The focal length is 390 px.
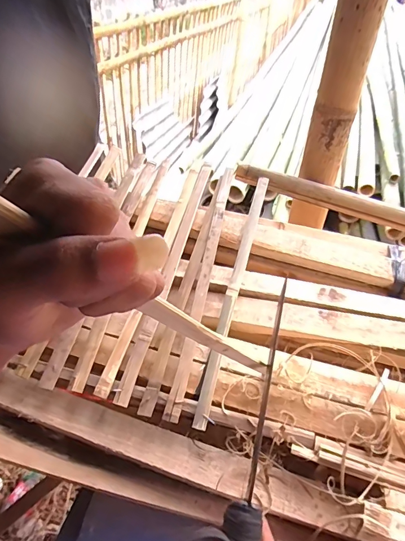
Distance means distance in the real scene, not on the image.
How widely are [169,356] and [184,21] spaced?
6.352ft

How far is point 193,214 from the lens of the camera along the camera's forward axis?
2.369ft

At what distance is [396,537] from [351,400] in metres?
0.158

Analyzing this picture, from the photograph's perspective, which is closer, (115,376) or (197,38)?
(115,376)

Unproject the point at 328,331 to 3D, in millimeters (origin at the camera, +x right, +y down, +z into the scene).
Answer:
(194, 94, 595)

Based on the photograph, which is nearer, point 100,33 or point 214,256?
point 214,256

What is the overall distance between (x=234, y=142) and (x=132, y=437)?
1.847m

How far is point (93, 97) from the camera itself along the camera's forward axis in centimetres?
98.6

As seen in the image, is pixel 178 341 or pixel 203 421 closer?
pixel 203 421

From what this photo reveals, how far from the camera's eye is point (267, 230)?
715 mm

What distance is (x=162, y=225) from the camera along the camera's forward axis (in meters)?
0.719

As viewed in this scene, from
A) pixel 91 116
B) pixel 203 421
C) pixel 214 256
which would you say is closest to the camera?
pixel 203 421

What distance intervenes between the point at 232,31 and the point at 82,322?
2.496 metres

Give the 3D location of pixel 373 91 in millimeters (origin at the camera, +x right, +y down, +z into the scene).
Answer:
(987, -1033, 2230)

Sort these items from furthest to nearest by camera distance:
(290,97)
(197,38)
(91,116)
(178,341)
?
(290,97) > (197,38) > (91,116) > (178,341)

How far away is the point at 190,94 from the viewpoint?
89.99 inches

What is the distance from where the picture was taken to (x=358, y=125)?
6.484 ft

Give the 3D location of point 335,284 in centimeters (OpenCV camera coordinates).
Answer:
(23.7, 2.6, 68.4)

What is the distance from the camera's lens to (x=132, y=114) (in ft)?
5.550

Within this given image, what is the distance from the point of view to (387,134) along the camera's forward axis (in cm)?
187.3

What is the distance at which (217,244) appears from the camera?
679mm

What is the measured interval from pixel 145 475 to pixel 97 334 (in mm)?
209

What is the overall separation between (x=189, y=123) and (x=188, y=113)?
69 millimetres
